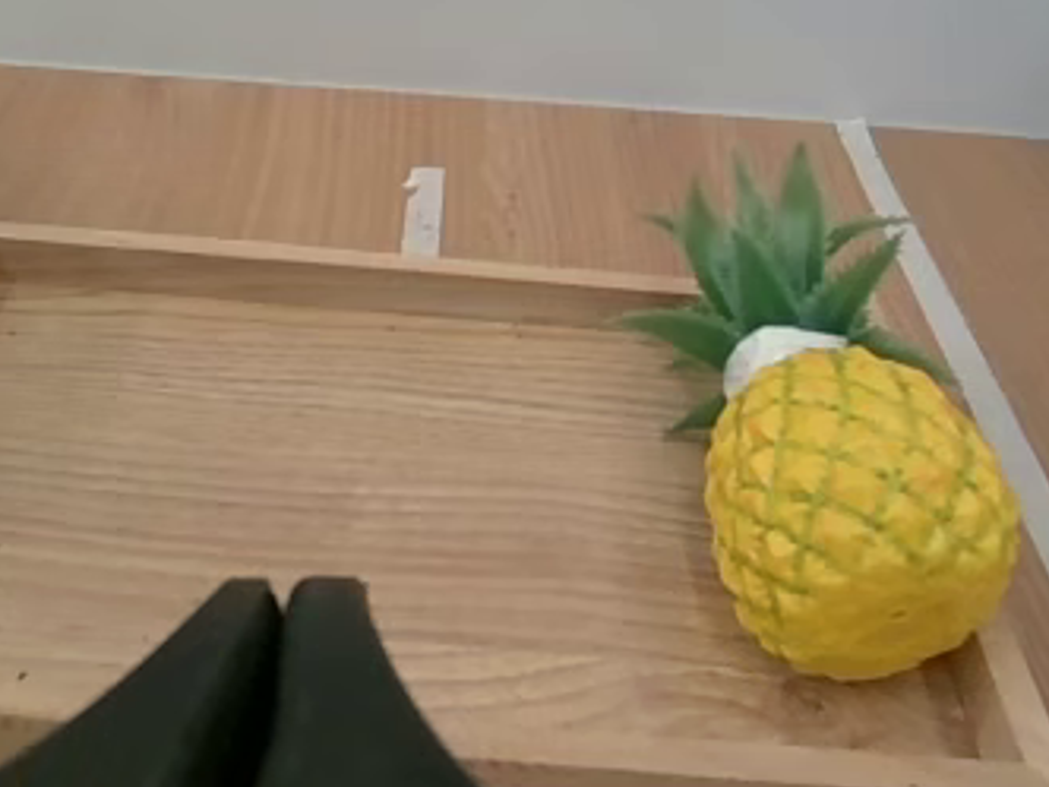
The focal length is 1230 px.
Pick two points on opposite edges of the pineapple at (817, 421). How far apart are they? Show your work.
Physical size ≈ 10.5 cm
Endpoints: (733, 219), (919, 662)
Size in pixels = √((919 - 733)² + (662 - 219)²) = 480 px
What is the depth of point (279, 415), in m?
0.313
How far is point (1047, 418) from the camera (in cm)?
34.2
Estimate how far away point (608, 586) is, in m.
0.274
